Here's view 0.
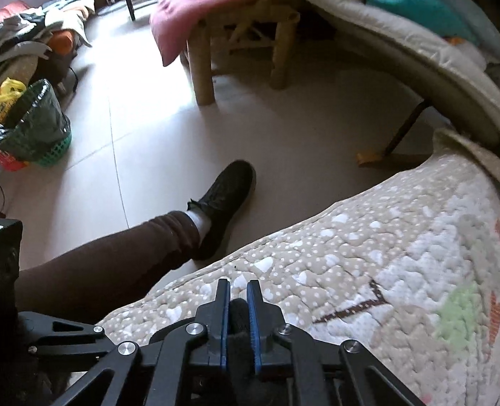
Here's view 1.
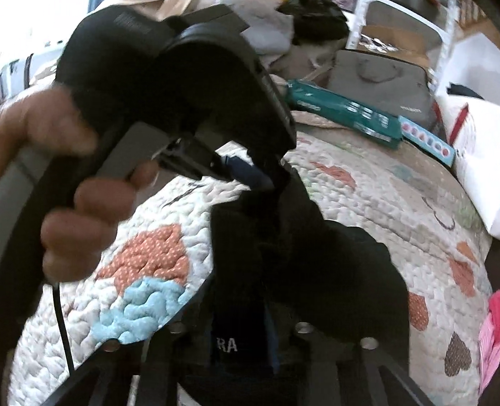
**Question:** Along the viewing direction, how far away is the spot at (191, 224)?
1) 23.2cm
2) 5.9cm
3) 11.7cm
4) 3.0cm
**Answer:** 1)

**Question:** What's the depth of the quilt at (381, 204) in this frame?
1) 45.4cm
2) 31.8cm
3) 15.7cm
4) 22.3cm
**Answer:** 2)

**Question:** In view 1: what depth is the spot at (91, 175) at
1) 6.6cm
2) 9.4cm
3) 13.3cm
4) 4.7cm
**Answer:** 1)

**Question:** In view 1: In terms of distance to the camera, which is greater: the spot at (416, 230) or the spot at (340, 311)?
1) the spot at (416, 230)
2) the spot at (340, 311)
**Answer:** 1)

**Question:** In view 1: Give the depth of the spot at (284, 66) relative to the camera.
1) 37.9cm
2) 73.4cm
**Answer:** 2)

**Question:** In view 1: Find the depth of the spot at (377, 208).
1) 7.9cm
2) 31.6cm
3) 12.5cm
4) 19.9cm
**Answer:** 2)

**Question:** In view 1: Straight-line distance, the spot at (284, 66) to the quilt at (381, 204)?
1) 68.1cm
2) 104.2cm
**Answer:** 1)

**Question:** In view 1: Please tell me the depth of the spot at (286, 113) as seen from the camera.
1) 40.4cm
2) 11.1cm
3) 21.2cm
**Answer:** 2)

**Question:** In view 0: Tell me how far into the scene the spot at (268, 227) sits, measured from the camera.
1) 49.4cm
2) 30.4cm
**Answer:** 1)

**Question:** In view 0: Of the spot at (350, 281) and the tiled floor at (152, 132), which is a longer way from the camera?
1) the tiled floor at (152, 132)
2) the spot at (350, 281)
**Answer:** 1)

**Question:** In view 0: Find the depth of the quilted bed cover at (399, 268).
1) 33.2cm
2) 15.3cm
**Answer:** 2)

